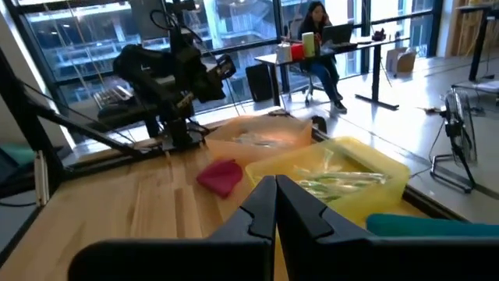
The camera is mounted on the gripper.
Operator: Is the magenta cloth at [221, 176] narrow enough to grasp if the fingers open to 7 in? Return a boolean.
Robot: True
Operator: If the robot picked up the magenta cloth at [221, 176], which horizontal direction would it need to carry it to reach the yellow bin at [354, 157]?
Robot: Right
